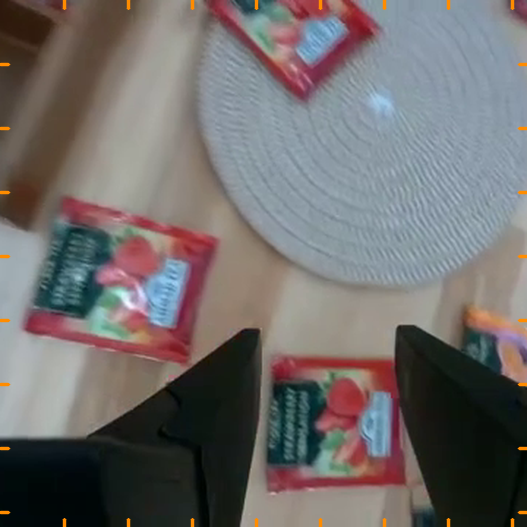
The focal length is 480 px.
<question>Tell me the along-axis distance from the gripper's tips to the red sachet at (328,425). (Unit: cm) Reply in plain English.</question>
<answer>The forward distance from the fingertips along the gripper's axis to the red sachet at (328,425) is 10.4 centimeters.</answer>
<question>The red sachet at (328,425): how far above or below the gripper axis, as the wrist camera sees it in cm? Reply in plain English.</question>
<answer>Relative to where the jaws point in the wrist view, the red sachet at (328,425) is 10.3 centimeters down.</answer>
